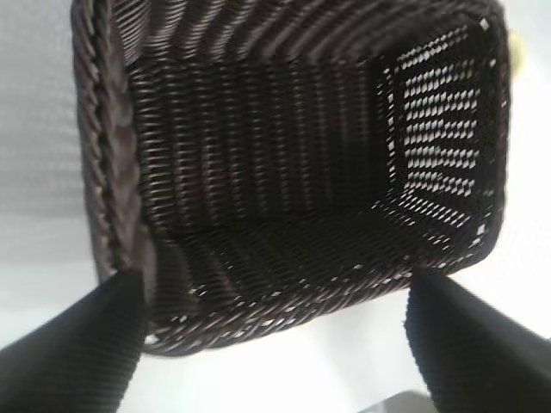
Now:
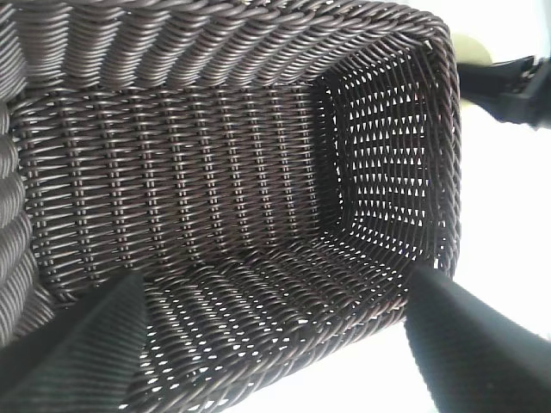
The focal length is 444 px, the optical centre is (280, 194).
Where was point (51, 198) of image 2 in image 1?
[154, 150]
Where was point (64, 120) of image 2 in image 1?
[166, 86]
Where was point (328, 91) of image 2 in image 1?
[386, 70]
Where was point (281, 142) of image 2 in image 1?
[341, 115]
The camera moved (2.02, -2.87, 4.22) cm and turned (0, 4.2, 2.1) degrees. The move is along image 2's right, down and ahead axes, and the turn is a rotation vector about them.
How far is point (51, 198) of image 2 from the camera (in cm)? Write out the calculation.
In image 1: (154, 150)
Lens distortion: small
Corrected for the turn = (154, 150) rotated by (0, -4.2, -2.1) degrees = (116, 154)
Parallax in x = 116 - 51 = 65 px
Pixels from centre = 116 - 280 = -164 px
Depth = (focal length · move right - pixels from centre · move ahead) / parallax = (444 · 2.02 - (-164) · 4.22) / 65 = (896.88 - (-692.08)) / 65 = 1588.96 / 65 = 24.4 cm
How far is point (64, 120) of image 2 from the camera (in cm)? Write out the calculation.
In image 1: (166, 86)
Lens distortion: small
Corrected for the turn = (166, 86) rotated by (0, -4.2, -2.1) degrees = (127, 89)
Parallax in x = 127 - 64 = 63 px
Pixels from centre = 127 - 280 = -153 px
Depth = (focal length · move right - pixels from centre · move ahead) / parallax = (444 · 2.02 - (-153) · 4.22) / 63 = (896.88 - (-645.66)) / 63 = 1542.54 / 63 = 24.5 cm
